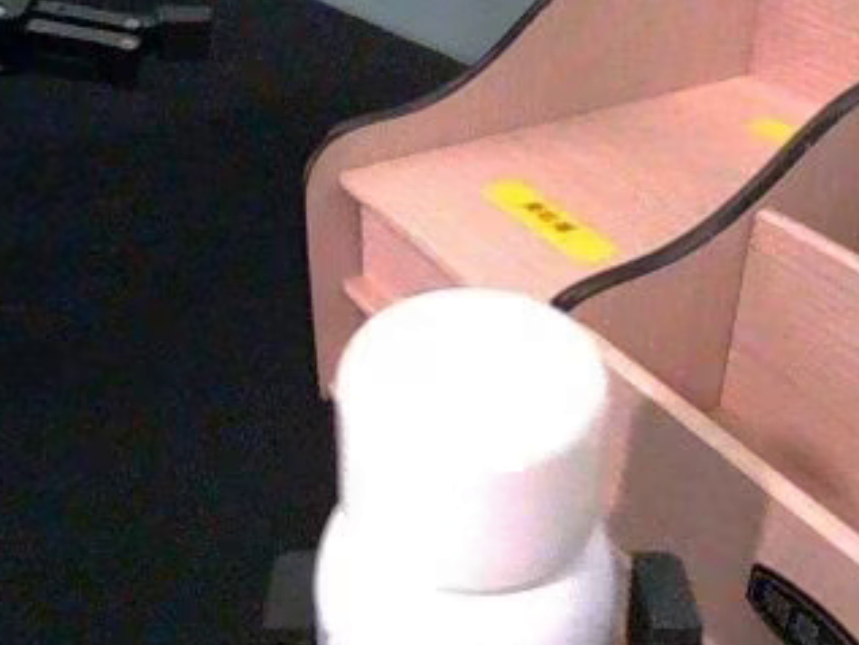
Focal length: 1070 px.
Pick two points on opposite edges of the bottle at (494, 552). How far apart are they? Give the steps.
Actual span ≈ 3.8 cm
Endpoints: (318, 563), (607, 545)
Span in the image = √((607 - 318)² + (563 - 545)²) = 290 px
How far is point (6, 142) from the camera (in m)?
0.545
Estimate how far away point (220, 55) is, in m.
0.658
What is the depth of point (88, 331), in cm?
39.8
